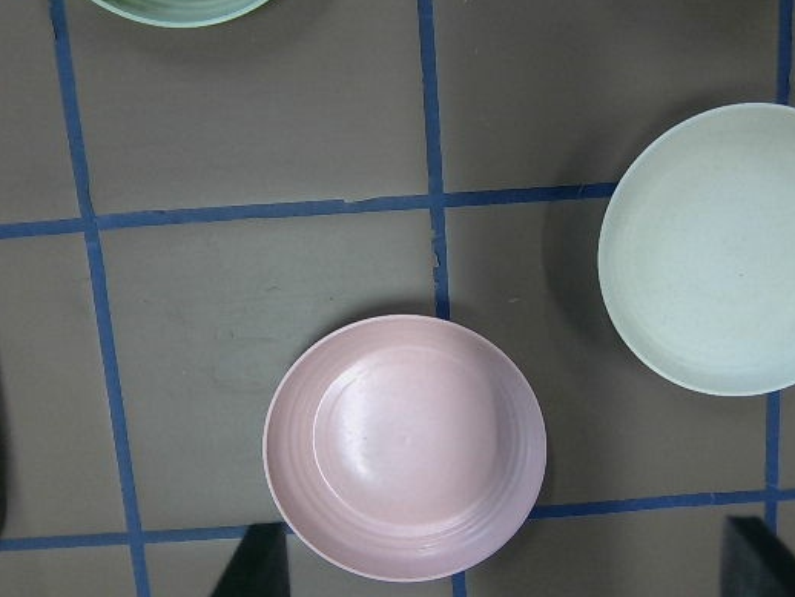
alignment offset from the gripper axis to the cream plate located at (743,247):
Right 200 mm; up 44 mm
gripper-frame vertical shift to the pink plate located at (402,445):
Down 105 mm
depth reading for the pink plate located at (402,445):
529 mm
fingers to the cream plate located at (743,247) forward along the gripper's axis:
350 mm
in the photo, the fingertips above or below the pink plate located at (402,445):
Below
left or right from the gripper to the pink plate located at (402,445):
Left
